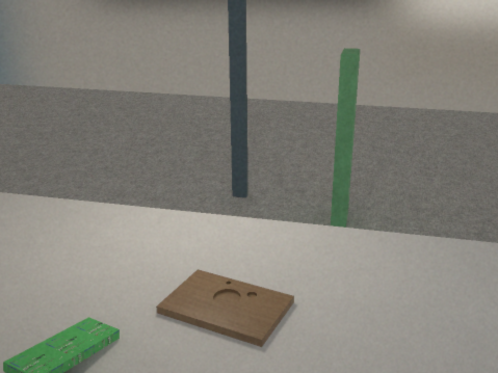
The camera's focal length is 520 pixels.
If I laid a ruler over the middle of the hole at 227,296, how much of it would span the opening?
2.0 inches
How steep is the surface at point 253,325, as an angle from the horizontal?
0°
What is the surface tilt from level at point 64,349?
10°
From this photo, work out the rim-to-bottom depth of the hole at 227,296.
0.3 inches
